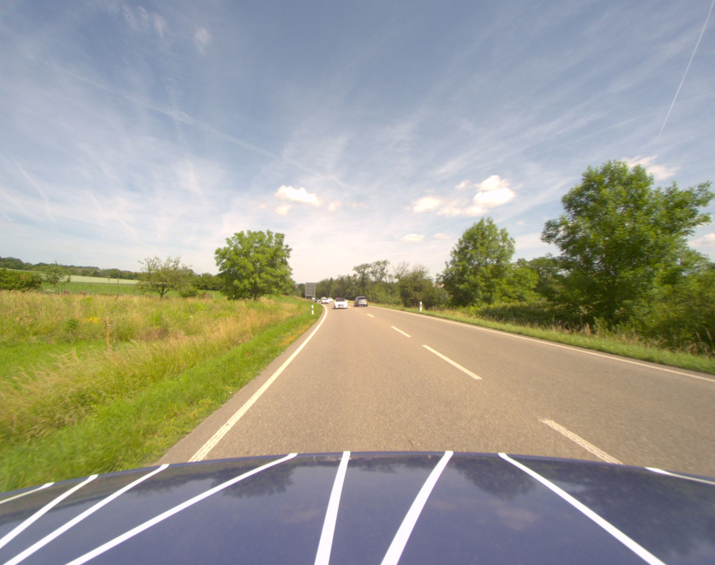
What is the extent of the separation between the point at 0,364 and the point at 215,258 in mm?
28736

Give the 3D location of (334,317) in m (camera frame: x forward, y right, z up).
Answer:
(23.97, -1.91, -2.87)

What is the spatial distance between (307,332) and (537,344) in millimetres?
9421

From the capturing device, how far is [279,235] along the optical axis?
128 feet

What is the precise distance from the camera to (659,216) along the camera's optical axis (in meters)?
17.0

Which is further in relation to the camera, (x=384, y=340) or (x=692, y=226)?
(x=692, y=226)

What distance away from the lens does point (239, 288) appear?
3573 cm

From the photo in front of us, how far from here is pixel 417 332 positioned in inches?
537

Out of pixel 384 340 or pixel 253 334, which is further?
pixel 253 334

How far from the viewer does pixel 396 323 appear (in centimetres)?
1799

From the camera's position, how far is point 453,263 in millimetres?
38323

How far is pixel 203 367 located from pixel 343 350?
3936 mm

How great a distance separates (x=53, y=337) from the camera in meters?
11.2

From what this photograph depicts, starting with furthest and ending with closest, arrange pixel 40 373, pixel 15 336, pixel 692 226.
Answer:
pixel 692 226, pixel 15 336, pixel 40 373

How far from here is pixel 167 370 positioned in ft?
21.5

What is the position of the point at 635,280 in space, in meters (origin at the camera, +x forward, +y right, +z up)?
(17.10, 15.06, 0.05)

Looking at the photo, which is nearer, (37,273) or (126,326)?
(126,326)

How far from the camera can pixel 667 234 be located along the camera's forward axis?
17498 millimetres

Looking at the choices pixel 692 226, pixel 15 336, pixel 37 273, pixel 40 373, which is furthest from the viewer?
pixel 37 273

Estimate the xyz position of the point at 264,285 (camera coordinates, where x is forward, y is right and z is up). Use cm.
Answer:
(3414, -1072, -45)

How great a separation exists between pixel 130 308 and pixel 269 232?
21625 mm

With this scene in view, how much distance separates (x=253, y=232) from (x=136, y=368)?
33698mm

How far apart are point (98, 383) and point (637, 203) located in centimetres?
2500
